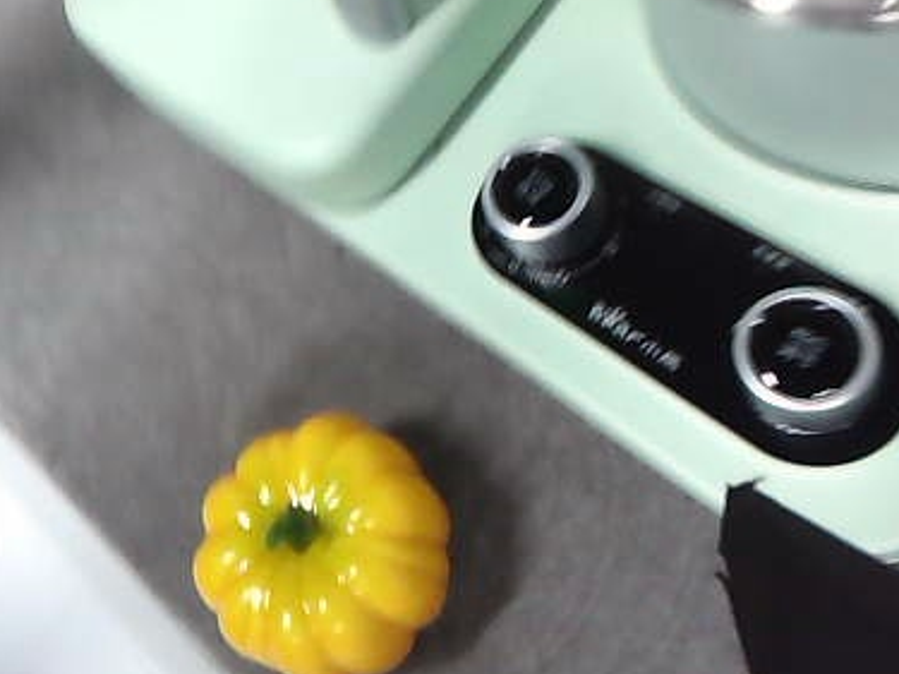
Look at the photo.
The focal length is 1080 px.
The breadth of the pumpkin is about 8 centimetres.
Measured from the camera, the closer of the pumpkin and the desk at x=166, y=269 is the pumpkin.
